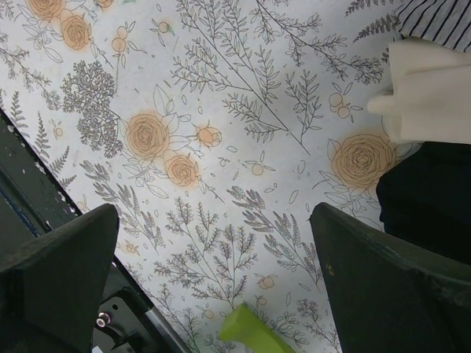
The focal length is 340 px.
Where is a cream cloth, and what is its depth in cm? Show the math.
Location: (466, 99)
Edge pixels: (456, 142), (460, 53)
Size in the image = √((460 − 456)² + (142 − 53)²) = 89 px
Real size ≈ 4.9 cm
Depth = focal length × real size ÷ size in the image = 340 × 4.9 ÷ 89 = 18.7 cm
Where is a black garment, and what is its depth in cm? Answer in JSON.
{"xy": [461, 196], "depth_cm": 18.8}
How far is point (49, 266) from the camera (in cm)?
9.0
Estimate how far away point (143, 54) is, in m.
0.272
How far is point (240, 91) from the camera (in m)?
0.257
